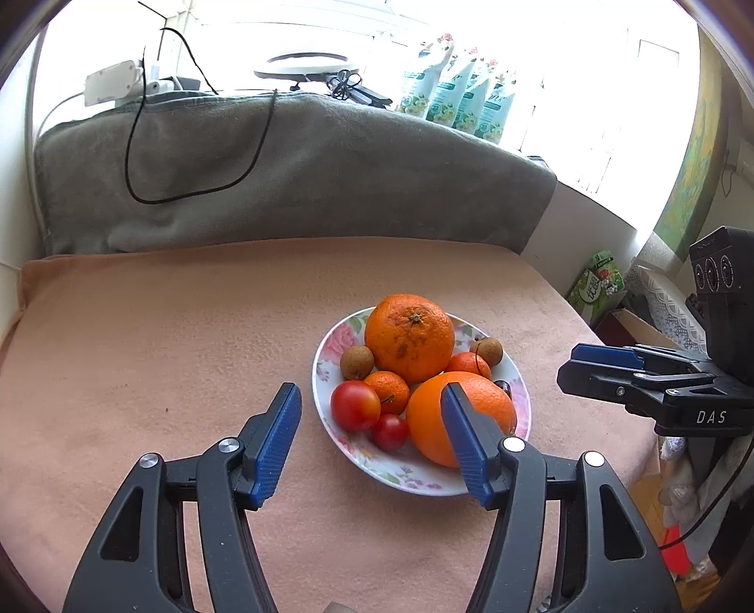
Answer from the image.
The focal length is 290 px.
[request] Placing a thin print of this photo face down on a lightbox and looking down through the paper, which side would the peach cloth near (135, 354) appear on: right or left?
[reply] right
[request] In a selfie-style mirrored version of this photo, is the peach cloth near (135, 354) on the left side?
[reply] no
